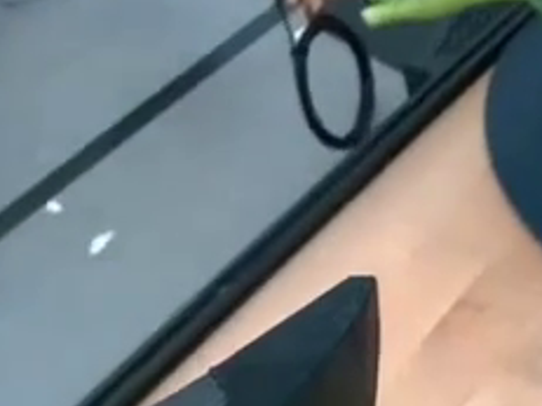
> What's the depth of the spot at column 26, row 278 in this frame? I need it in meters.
Around 1.79m
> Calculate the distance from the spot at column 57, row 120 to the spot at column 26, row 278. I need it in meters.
Around 0.46m
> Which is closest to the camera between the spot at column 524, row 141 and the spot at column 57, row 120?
The spot at column 524, row 141
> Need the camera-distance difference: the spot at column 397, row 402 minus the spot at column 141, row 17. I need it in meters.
Around -1.79m
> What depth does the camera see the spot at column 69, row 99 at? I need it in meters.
Around 2.11m
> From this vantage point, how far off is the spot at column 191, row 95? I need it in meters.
Around 2.00m
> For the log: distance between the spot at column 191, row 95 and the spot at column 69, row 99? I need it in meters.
Around 0.32m
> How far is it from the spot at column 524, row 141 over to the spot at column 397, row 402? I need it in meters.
Around 0.21m
